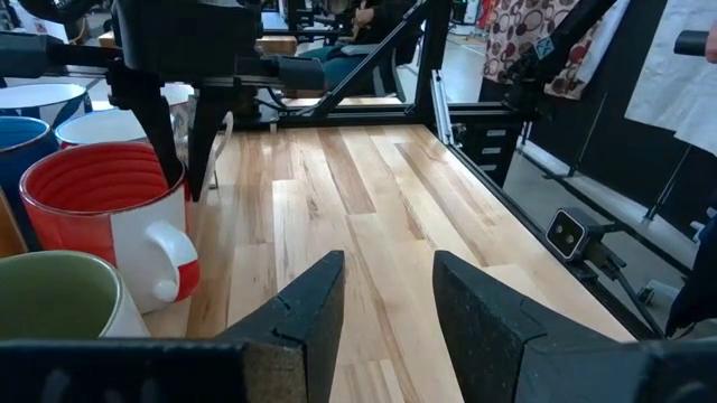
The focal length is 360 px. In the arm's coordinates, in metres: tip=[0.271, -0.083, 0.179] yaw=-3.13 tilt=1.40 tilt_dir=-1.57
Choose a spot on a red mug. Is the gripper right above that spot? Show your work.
Red mug: at (106, 225)
Spot straight below the gripper: below the picture
Gap right in the picture ≈ -0.144 m
Gap up in the picture ≈ 0.075 m
Picture right, in the arm's axes = (cos(yaw), sin(yaw)) = (cos(-3.13), sin(-3.13)) = (-1.000, -0.012)
Picture up, in the arm's axes = (-sin(yaw), cos(yaw)) = (0.012, -1.000)
Move = gap right × picture right + gap up × picture up = -0.144 × (-1.000, -0.012) + 0.075 × (0.012, -1.000) = (0.145, -0.073) m
Goal = tip + move = (0.271, -0.083) + (0.145, -0.073) = (0.416, -0.156) m
Distance to move = √(0.145² + (-0.073)²) = 0.162 m
Lined up (within 0.02 m)? 0.162 ≥ 0.02, so no
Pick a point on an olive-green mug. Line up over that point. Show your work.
Olive-green mug: at (56, 296)
Spot straight below the gripper: below the picture
Gap right in the picture ≈ -0.170 m
Gap up in the picture ≈ 0.056 m
Picture right, in the arm's axes = (cos(yaw), sin(yaw)) = (cos(-3.13), sin(-3.13)) = (-1.000, -0.012)
Picture up, in the arm's axes = (-sin(yaw), cos(yaw)) = (0.012, -1.000)
Move = gap right × picture right + gap up × picture up = -0.170 × (-1.000, -0.012) + 0.056 × (0.012, -1.000) = (0.171, -0.054) m
Goal = tip + move = (0.271, -0.083) + (0.171, -0.054) = (0.442, -0.137) m
Distance to move = √(0.171² + (-0.054)²) = 0.179 m
Already lined up (within 0.02 m)? 0.179 ≥ 0.02, so no
